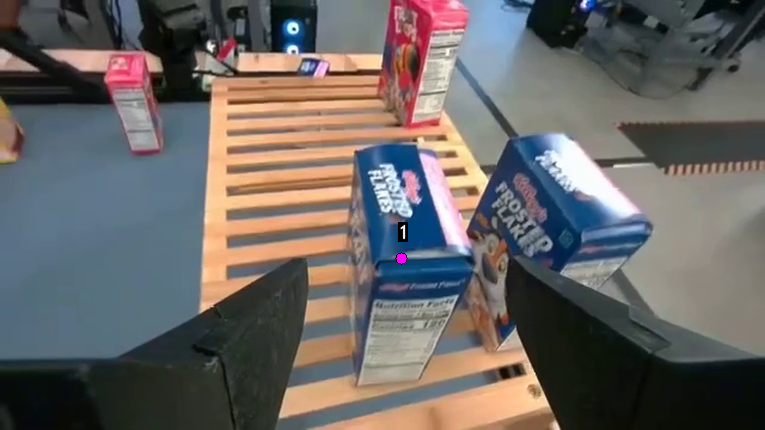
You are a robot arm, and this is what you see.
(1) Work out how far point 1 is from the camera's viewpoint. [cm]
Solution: 14.5
